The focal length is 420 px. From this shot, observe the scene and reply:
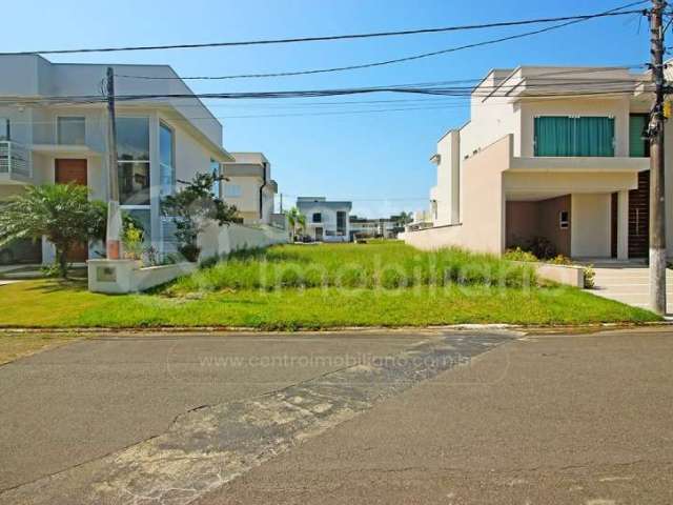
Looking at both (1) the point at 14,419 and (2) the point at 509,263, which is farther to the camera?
(2) the point at 509,263

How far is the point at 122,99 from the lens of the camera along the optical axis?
1411 cm

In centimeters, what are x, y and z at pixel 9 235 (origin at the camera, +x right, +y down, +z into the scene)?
(-921, -49, 1191)

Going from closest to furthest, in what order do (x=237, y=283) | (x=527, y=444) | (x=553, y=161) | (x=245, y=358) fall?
(x=527, y=444)
(x=245, y=358)
(x=237, y=283)
(x=553, y=161)

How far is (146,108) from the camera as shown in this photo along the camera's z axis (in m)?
16.3

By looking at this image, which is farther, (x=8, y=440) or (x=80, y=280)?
(x=80, y=280)

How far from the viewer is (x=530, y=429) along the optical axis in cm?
370

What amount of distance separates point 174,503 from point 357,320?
5983 millimetres

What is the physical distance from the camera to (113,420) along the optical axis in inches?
155

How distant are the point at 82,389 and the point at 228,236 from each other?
1411 cm

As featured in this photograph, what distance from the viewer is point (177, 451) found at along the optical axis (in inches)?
133

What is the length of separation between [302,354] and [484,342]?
3.08 metres

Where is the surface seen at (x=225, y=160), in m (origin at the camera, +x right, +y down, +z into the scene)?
(-7.14, -5.92, 27.16)

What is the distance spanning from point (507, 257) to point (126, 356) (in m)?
12.6

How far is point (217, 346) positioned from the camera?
6855mm

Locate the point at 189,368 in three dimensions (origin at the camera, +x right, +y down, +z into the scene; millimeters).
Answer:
(-1944, 1540, 5594)

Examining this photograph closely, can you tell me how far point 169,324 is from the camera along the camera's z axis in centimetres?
833

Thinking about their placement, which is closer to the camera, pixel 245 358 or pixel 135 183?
pixel 245 358

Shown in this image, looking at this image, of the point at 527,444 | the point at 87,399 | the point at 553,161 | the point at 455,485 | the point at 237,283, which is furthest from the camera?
the point at 553,161

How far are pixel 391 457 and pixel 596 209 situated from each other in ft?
59.3

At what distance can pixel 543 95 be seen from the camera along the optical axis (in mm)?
16656

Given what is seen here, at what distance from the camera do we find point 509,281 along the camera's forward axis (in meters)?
11.6

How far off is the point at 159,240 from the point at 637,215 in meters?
19.3
